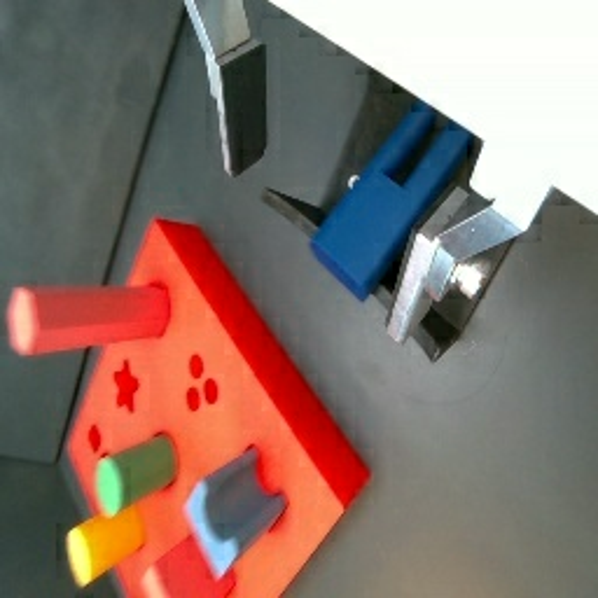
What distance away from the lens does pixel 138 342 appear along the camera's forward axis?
325 millimetres

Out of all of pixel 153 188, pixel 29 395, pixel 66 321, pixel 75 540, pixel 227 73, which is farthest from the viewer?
pixel 29 395

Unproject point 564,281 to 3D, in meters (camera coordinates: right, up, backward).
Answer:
(0.153, 0.008, -0.204)

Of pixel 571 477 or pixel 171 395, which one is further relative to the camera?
pixel 171 395

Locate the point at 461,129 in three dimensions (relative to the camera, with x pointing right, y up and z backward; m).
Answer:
(0.098, 0.075, -0.211)

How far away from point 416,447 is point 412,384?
3.2 centimetres

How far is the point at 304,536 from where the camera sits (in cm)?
23.9

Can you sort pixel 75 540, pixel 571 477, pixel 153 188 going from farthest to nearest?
pixel 153 188
pixel 75 540
pixel 571 477

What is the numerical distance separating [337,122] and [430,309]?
0.13m

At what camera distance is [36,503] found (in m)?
0.46

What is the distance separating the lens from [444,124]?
8.78 inches

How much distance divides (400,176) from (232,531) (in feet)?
0.65

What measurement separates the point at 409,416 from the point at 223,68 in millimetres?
199

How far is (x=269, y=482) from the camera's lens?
25.3 centimetres

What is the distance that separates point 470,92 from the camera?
0.226ft

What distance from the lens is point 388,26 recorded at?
0.249ft

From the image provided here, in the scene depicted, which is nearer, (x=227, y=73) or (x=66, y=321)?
(x=227, y=73)

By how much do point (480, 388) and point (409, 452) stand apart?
0.186 feet

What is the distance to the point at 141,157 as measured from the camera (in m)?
0.39

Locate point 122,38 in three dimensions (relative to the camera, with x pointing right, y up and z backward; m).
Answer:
(-0.161, 0.187, -0.343)

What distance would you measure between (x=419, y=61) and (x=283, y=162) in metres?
0.23

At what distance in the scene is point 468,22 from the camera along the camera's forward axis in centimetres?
6.4

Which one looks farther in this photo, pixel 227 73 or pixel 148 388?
pixel 148 388
